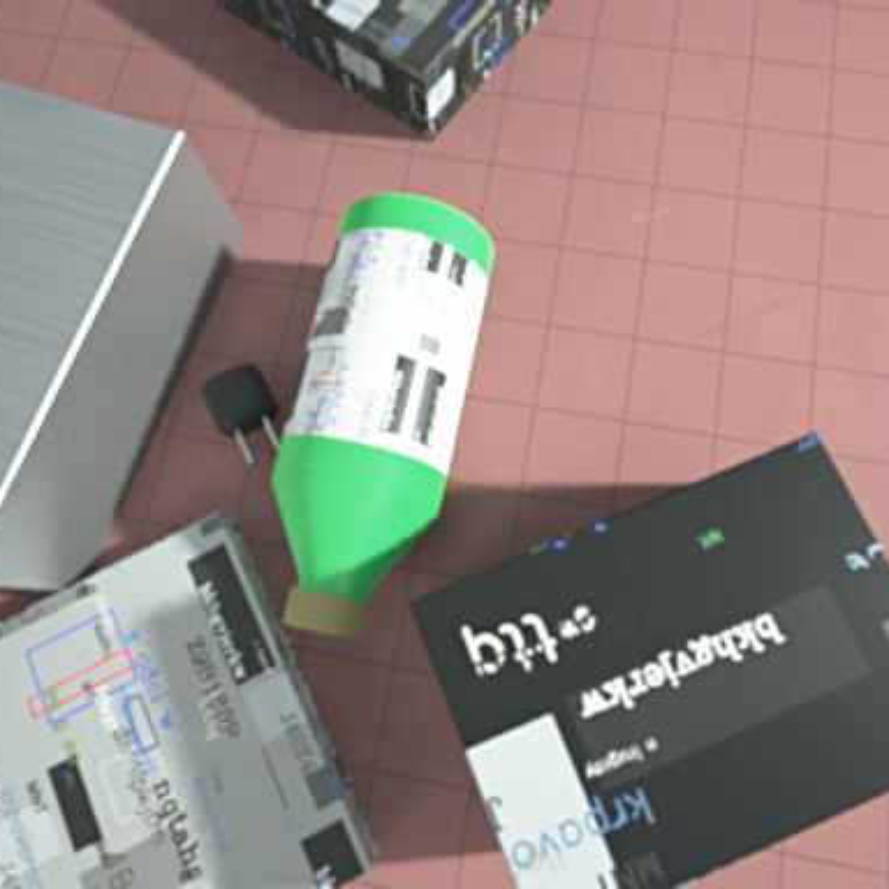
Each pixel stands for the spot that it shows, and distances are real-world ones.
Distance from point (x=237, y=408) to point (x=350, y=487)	82 mm
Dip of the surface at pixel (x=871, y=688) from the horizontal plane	0 degrees
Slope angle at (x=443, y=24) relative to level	0 degrees
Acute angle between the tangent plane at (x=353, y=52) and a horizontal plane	90 degrees
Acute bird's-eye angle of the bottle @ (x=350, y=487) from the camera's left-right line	78 degrees
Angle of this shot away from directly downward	14 degrees
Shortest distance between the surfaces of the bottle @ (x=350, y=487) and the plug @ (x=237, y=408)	12 mm
